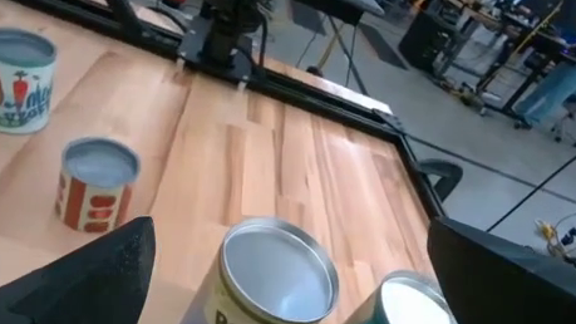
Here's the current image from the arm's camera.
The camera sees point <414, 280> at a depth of 25.3 centimetres.
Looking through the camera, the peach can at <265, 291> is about 20.2 centimetres away.
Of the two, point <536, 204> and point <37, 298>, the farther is point <536, 204>.
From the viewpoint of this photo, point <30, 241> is 31.2 centimetres away.
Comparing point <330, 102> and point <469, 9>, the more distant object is point <469, 9>.
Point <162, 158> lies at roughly 46.4 centimetres from the camera.
